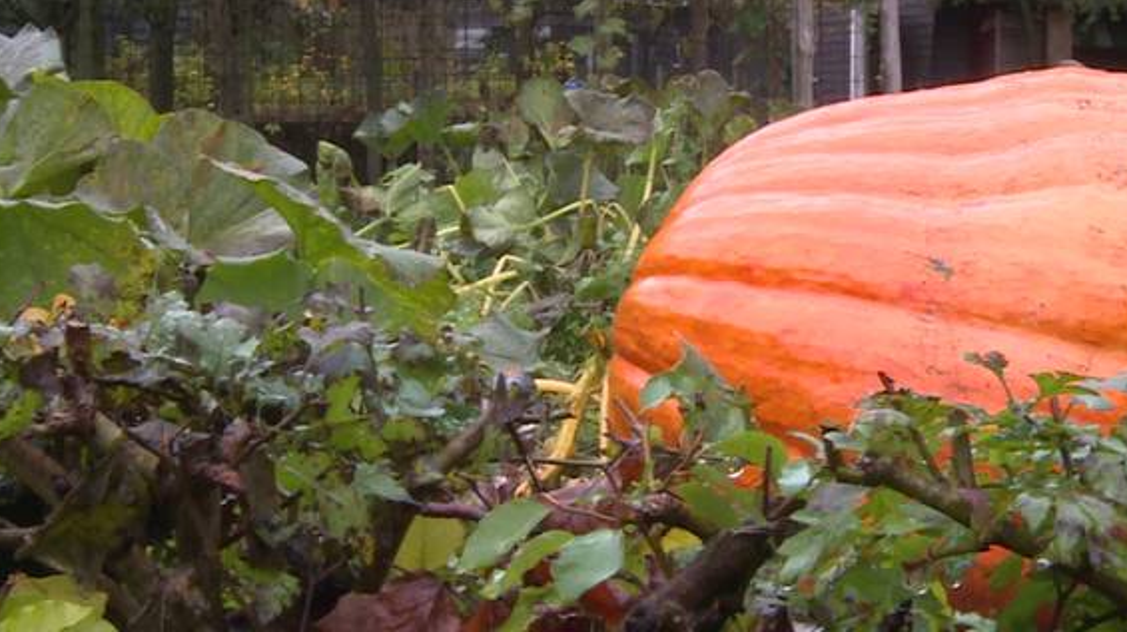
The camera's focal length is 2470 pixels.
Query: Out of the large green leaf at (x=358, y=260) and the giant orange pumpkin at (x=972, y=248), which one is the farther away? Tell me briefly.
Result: The giant orange pumpkin is more distant.
